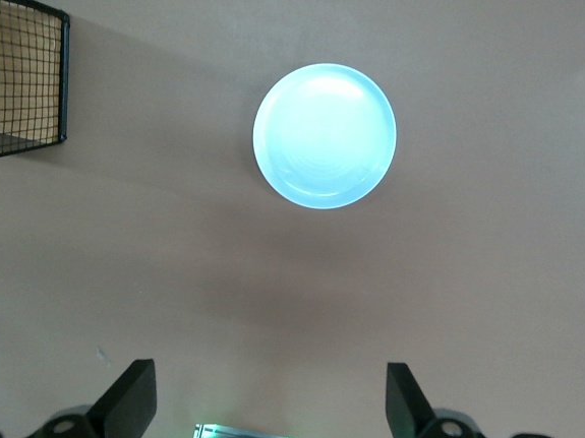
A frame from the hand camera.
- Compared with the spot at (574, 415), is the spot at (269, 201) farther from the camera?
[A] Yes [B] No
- [B]
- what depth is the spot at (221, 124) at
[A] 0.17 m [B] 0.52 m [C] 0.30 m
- [B]
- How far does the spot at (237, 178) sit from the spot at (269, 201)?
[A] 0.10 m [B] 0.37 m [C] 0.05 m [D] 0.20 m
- [C]
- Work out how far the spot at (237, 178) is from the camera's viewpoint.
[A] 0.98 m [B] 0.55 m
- [B]
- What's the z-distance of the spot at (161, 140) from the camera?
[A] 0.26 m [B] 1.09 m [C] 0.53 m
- [C]
